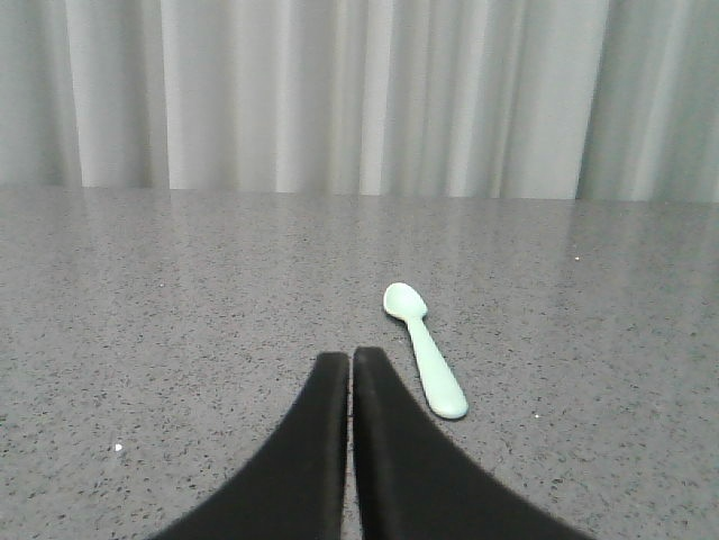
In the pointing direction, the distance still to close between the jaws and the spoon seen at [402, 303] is 27.8cm.
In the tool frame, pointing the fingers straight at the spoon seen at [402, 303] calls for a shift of 4.7cm right and 12.5cm down.
